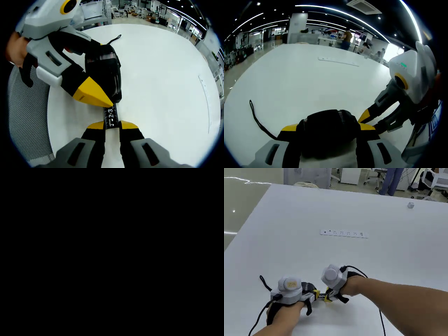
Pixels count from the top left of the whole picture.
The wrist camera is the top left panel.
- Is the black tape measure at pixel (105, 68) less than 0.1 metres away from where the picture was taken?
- Yes.
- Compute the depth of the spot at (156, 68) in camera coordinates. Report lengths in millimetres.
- Approx. 172 millimetres.
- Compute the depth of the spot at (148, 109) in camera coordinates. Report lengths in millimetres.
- Approx. 131 millimetres.
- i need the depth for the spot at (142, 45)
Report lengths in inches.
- Approx. 8.6 inches.
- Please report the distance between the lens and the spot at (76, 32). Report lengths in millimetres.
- Approx. 96 millimetres.
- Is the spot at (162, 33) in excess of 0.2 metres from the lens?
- Yes.
